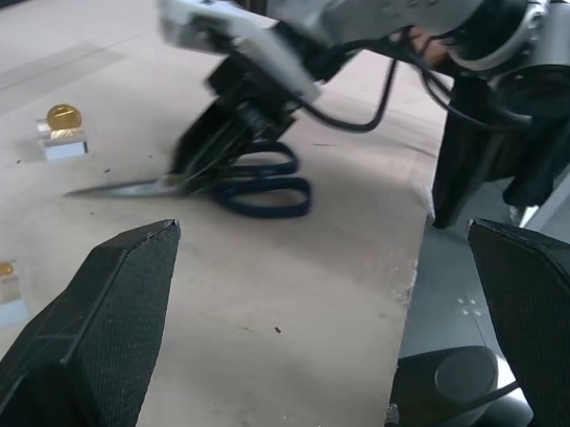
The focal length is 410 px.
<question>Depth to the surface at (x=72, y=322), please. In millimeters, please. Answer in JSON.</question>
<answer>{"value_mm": 60}</answer>
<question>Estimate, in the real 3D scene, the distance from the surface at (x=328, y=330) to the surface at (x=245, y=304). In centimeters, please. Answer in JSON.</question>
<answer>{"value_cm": 5.0}</answer>
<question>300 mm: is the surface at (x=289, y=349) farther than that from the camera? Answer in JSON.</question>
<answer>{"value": false}</answer>
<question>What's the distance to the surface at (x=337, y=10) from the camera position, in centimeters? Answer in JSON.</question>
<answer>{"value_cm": 23.6}</answer>
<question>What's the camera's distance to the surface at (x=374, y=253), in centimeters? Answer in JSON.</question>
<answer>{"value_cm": 29.1}</answer>
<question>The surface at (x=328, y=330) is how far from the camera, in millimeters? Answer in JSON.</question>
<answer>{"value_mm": 240}</answer>
